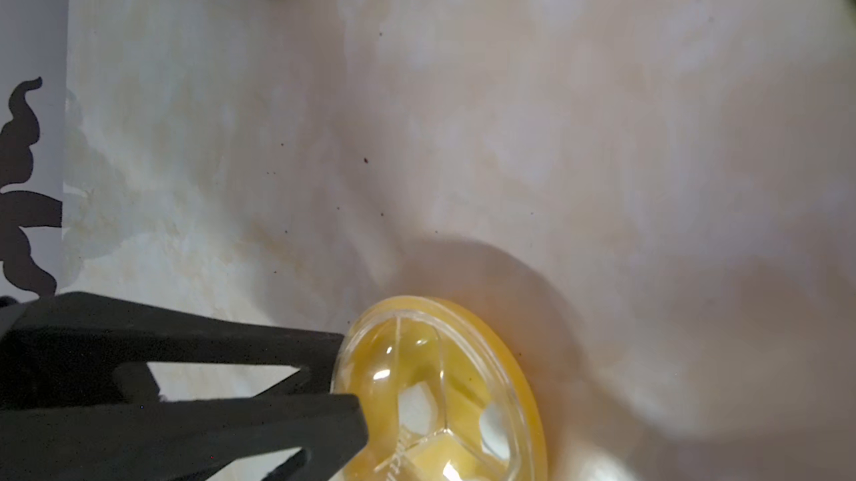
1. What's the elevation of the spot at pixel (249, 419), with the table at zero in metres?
0.052 m.
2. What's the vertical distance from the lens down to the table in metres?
0.102 m.
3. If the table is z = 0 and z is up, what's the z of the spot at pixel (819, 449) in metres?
0.000 m.
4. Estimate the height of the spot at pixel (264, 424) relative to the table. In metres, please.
0.050 m.
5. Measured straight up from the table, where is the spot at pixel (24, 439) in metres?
0.088 m.
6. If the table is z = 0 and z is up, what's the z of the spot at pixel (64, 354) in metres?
0.074 m.
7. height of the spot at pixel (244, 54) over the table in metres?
0.000 m.
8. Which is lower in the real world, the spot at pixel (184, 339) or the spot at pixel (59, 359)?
The spot at pixel (184, 339).
